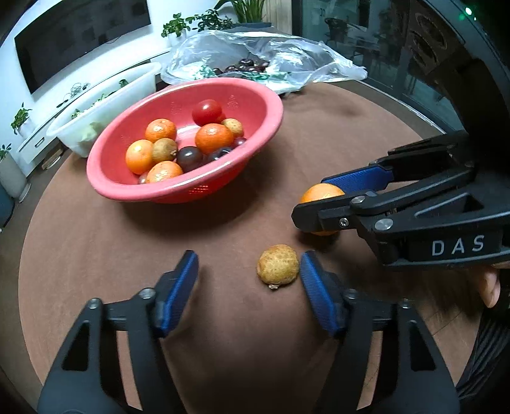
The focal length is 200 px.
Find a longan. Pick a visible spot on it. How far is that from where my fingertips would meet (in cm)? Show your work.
Where the fingertips would meet: at (248, 255), depth ≈ 13.1 cm
Longan: at (278, 264), depth ≈ 11.2 cm
Forward = object depth - fingertip depth = 11.2 - 13.1 = -1.9 cm
Right of the fingertips ≈ 1.8 cm
Down from the fingertips ≈ 0.1 cm
Total distance = sqrt(forward^2 + right^2 + down^2) = sqrt((-1.9)^2 + 1.8^2 + 0.1^2) = 2.6 cm
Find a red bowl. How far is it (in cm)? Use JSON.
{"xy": [260, 95], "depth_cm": 17.4}
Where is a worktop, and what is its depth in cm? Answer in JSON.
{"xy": [95, 249], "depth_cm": 14.6}
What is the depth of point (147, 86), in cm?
22.0
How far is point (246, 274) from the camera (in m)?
0.131
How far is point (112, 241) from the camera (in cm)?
15.0
